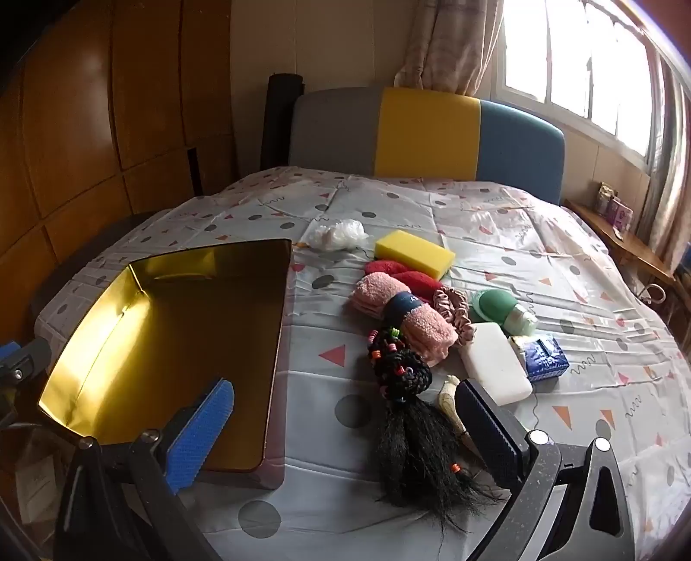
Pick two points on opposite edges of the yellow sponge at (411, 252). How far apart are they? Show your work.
True size ≈ 10.7 cm
Edge pixels: (378, 240), (450, 266)
Apparent size = √((450 - 378)² + (266 - 240)²) = 77 px
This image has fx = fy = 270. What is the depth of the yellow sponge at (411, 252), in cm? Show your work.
Distance = focal length · true size / apparent size = 270 · 10.7 / 77 = 37.5 cm
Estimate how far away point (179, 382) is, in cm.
22.0
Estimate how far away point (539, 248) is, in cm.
44.6
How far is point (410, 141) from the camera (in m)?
0.83
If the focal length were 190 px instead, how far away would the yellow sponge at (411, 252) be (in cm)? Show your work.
Distance = focal length · true size / apparent size = 190 · 10.7 / 77 = 26.4 cm
